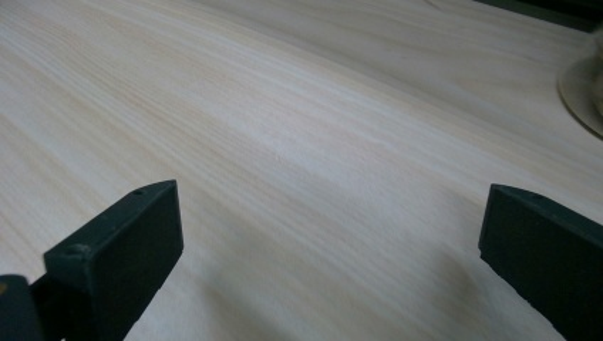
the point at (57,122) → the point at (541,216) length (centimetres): 18.9
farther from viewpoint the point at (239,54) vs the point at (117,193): point at (239,54)
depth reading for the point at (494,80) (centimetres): 14.4
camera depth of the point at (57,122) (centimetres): 14.6
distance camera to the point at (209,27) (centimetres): 17.8
